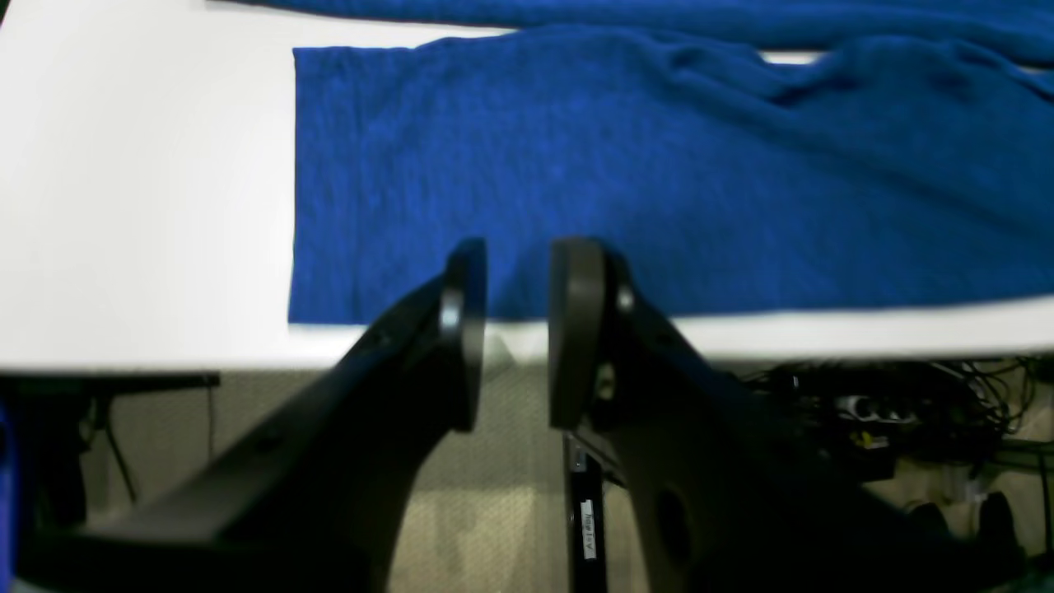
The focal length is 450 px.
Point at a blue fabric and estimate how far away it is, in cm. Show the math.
Pixel: (832, 184)
Endpoints: (667, 32), (674, 313)
Apparent size = √((674 - 667)² + (313 - 32)²) = 281 px
Actual size ≈ 11.3 cm
Distance = focal length · actual size / apparent size = 450 · 11.3 / 281 = 18.1 cm
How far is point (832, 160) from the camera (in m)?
0.17
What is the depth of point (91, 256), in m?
0.15
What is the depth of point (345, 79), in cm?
16.9
